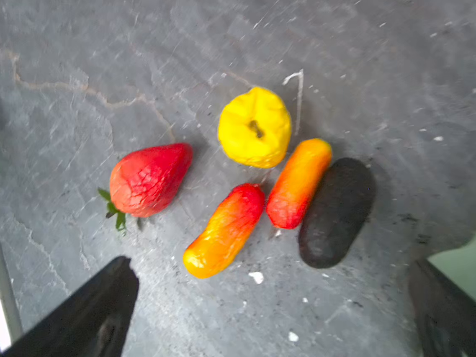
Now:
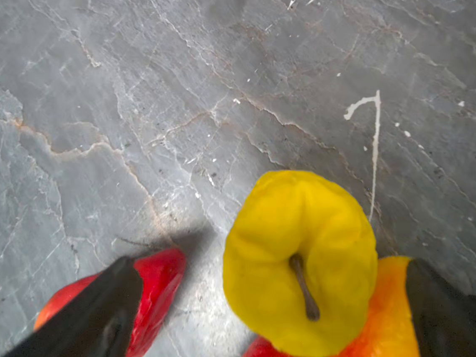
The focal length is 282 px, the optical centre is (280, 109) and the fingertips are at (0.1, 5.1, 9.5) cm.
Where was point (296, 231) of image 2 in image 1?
[253, 111]
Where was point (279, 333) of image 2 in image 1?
[245, 145]
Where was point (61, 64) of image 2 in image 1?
[116, 54]
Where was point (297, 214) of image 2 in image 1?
[254, 104]
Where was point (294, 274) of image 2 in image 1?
[251, 128]
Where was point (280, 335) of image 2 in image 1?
[245, 146]
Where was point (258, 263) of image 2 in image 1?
[235, 123]
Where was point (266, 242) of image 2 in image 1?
[239, 115]
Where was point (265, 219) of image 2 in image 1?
[238, 106]
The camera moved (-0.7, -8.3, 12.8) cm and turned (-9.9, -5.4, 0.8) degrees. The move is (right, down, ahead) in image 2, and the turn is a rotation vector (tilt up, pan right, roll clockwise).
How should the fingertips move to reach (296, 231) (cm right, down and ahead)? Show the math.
Match in image 1: (253, 111)
Lens distortion: small
With the camera's turn undone = (253, 111) rotated by (9.9, 5.4, -0.8) degrees = (279, 62)
Shift in y = 62 − 231 = -169 px
Pixels from centre = 62 − 109 = -47 px
Depth = (focal length × move down − pixels from centre × move ahead) / shift = (282 × (-8.3) − (-47) × 12.8) / (-169) = (-2340.6 − (-601.6)) / (-169) = -1739 / (-169) = 10.3 cm
Right of the camera ≈ 0.6 cm
Down from the camera ≈ 4.2 cm
Offset = (right, down, depth) − fingertips = (0.6, 4.2, 10.3) − (0.1, 5.1, 9.5) = (0.5, -0.9, 0.8) cm
Between the fingers? maybe
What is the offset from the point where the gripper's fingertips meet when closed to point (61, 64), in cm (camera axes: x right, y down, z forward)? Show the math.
Match in image 1: (116, 54)
Lens distortion: small
With the camera's turn undone = (116, 54) rotated by (9.9, 5.4, -0.8) degrees = (142, 7)
Shift in x = 142 − 61 = 81 px
Pixels from centre = 142 − 280 = -138 px
Depth = (focal length × move right − pixels from centre × move ahead) / shift = (282 × (-0.7) − (-138) × 12.8) / 81 = (-197.4 − (-1766.4)) / 81 = 1569 / 81 = 19.4 cm
Right of the camera ≈ -15.1 cm
Down from the camera ≈ -2.9 cm
Offset = (right, down, depth) − fingertips = (-15.1, -2.9, 19.4) − (0.1, 5.1, 9.5) = (-15.2, -8.0, 9.9) cm
Between the fingers? no
